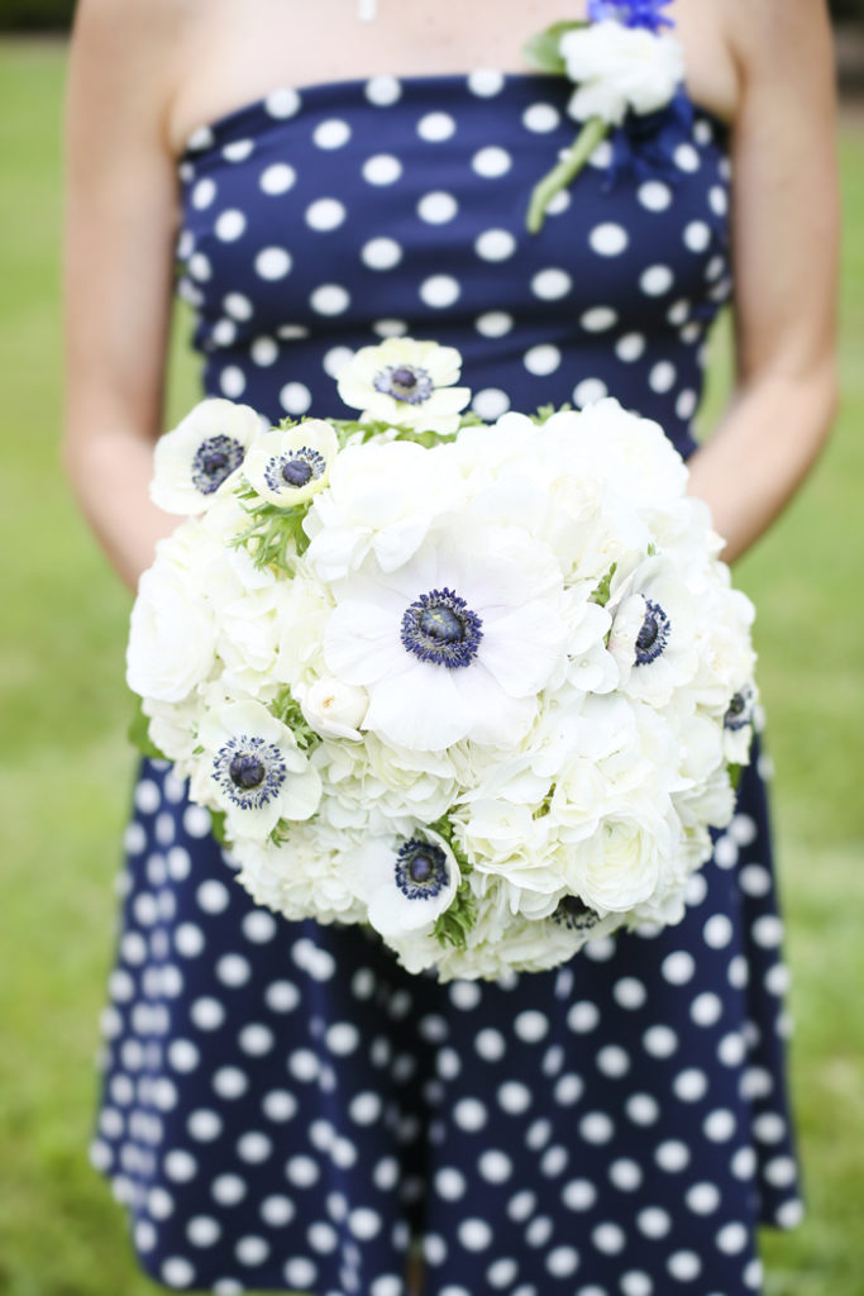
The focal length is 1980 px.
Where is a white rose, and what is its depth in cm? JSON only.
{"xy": [168, 637], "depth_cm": 80.8}
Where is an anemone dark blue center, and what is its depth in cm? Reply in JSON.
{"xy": [442, 629], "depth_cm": 75.6}
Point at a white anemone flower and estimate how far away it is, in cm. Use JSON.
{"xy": [450, 637], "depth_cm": 75.7}
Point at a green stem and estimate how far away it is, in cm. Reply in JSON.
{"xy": [564, 171], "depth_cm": 98.2}
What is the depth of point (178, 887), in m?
1.098
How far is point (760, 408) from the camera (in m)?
1.074
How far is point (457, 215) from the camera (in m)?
0.990
